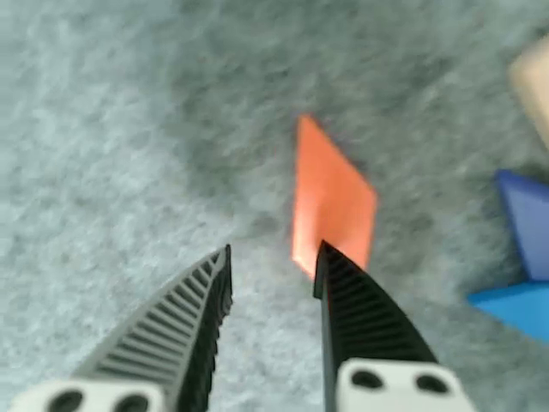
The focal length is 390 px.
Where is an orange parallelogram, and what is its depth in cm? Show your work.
Location: (330, 197)
Endpoints: (294, 196), (376, 200)
Apparent span = sqrt((376 - 294)^2 + (200 - 196)^2) = 82 px
Actual span: about 2.7 cm
Distance = focal length * actual span / apparent span = 390 * 2.7 / 82 = 12.8 cm
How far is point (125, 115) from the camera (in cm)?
11.5
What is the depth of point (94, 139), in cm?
11.7
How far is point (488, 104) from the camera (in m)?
0.12
